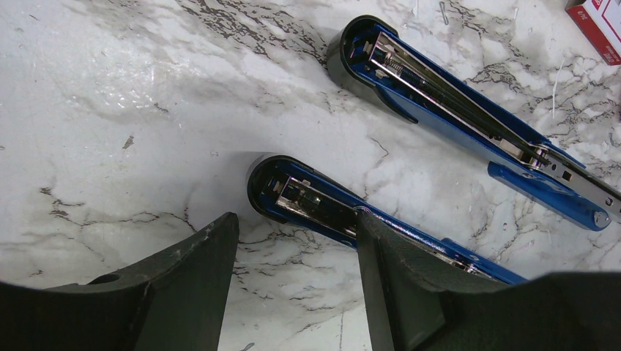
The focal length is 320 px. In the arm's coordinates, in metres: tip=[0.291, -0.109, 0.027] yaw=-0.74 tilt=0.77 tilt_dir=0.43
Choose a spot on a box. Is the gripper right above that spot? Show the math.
Box: pixel (598, 32)
Going straight down, the gripper lands at: (297, 219)
Error right in the picture: about 0.214 m
Error up in the picture: about 0.105 m
Picture right, in the arm's axes = (cos(yaw), sin(yaw)) = (cos(-0.74), sin(-0.74)) = (0.738, -0.674)
Picture up, in the arm's axes = (-sin(yaw), cos(yaw)) = (0.674, 0.738)
Move = error right * picture right + error up * picture up = 0.214 * (0.738, -0.674) + 0.105 * (0.674, 0.738) = (0.229, -0.067) m
Goal = tip + move = (0.291, -0.109) + (0.229, -0.067) = (0.520, -0.176) m
Length of the move = sqrt(0.229^2 + (-0.067)^2) = 0.239 m
Lined up (within 0.02 m)? 0.239 >= 0.02, so no
